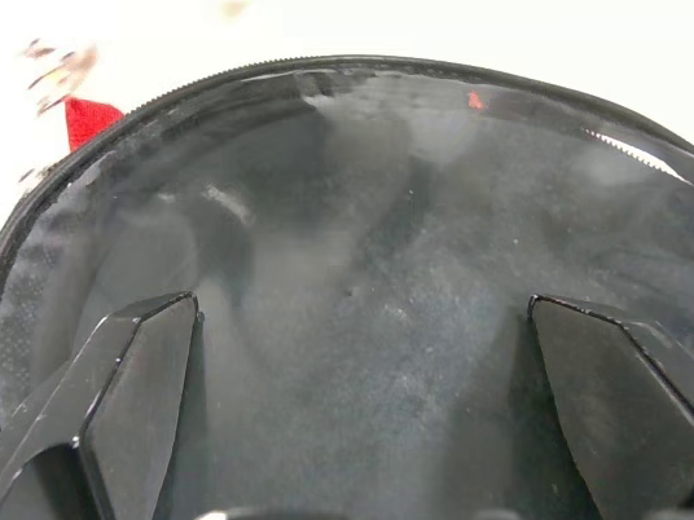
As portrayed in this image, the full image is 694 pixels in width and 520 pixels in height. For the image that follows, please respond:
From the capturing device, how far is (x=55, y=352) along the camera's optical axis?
90 millimetres

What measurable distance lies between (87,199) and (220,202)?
3.1cm

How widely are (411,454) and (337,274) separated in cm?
4.4

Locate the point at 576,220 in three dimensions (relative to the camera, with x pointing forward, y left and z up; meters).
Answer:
(0.138, -0.061, 0.010)

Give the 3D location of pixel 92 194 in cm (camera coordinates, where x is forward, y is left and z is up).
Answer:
(11.9, 6.1, 1.6)

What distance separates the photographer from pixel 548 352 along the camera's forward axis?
103 millimetres

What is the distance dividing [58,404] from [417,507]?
60 mm

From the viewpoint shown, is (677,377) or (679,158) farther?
(679,158)

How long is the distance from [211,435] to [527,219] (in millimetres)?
95

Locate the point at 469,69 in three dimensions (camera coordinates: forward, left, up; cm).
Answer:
(16.3, -3.8, 6.0)

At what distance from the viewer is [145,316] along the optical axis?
0.080 meters

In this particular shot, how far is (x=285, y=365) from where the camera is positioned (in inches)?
4.09

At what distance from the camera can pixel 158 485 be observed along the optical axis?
0.077 meters

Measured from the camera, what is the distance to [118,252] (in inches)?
4.43

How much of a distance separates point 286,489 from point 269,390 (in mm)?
19

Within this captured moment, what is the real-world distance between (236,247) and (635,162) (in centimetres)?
11.2

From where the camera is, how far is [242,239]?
12.3cm

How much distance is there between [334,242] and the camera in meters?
0.126

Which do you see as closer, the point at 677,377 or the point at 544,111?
the point at 677,377

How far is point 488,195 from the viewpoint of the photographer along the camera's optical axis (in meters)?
0.140

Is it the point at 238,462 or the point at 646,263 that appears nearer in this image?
the point at 238,462
